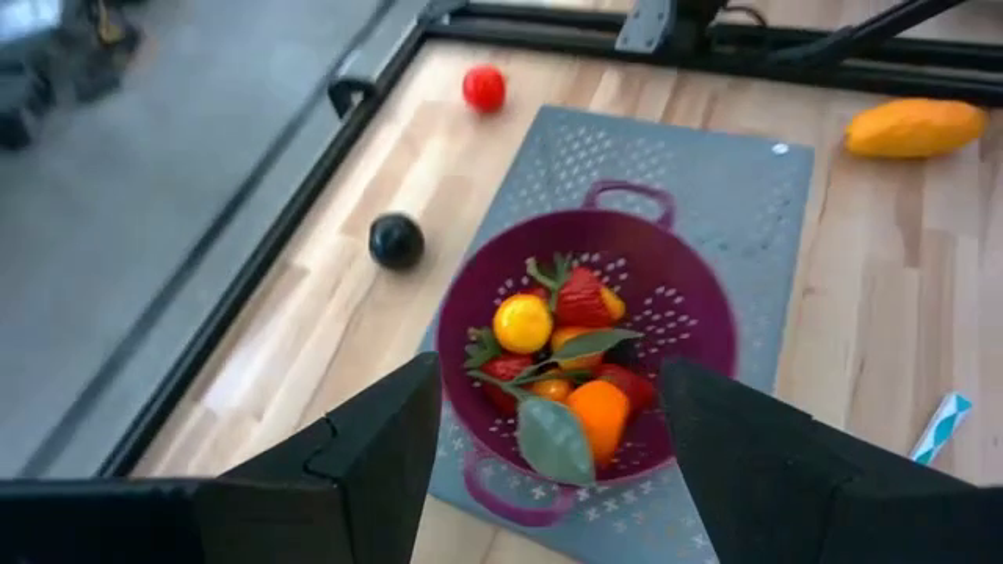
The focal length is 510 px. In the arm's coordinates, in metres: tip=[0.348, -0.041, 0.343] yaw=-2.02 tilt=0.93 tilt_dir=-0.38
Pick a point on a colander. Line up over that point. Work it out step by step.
Colander: pixel (688, 314)
Spot straight below the gripper: (559, 522)
Error right in the picture ≈ 0.077 m
Error up in the picture ≈ 0.098 m
Picture right, in the arm's axes = (cos(yaw), sin(yaw)) = (cos(-2.02), sin(-2.02)) = (-0.434, -0.901)
Picture up, in the arm's axes = (-sin(yaw), cos(yaw)) = (0.901, -0.434)
Move = error right * picture right + error up * picture up = 0.077 * (-0.434, -0.901) + 0.098 * (0.901, -0.434) = (0.055, -0.112) m
Target = tip + move = (0.348, -0.041) + (0.055, -0.112) = (0.403, -0.153) m
Length of the move = sqrt(0.055^2 + (-0.112)^2) = 0.125 m
Lined up before moving (within 0.02 m)? 0.125 >= 0.02, so no
